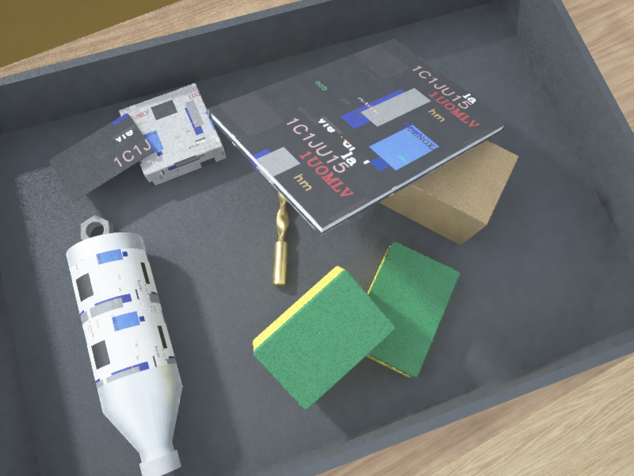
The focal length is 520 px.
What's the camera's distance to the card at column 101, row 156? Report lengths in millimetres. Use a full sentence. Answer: Seen from the camera, the card at column 101, row 156 lies at a depth of 485 mm.
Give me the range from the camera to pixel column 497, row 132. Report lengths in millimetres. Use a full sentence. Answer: The distance from the camera to pixel column 497, row 132 is 455 mm.
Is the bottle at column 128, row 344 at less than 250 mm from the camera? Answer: no
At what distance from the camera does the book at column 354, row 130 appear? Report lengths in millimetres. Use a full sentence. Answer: The z-distance from the camera to the book at column 354, row 130 is 420 mm.
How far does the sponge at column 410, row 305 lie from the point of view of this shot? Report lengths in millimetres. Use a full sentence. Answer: The sponge at column 410, row 305 is at a depth of 470 mm.
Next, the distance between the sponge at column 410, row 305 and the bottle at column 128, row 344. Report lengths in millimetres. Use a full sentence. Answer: The sponge at column 410, row 305 and the bottle at column 128, row 344 sit about 243 mm from each other.
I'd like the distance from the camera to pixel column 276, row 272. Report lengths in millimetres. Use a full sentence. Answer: Relative to the camera, pixel column 276, row 272 sits at a depth of 484 mm.
